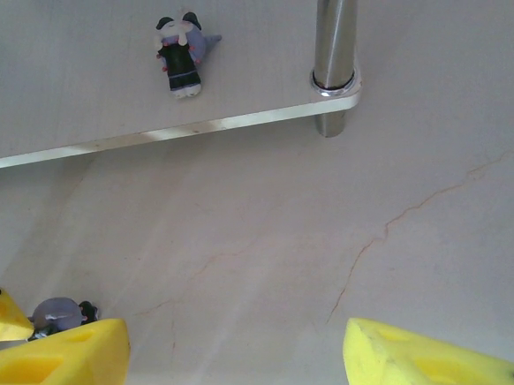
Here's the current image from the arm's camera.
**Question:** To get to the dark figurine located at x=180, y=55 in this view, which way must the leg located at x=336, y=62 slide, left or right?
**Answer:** Left.

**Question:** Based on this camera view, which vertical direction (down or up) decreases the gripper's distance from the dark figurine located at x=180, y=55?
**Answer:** Up.

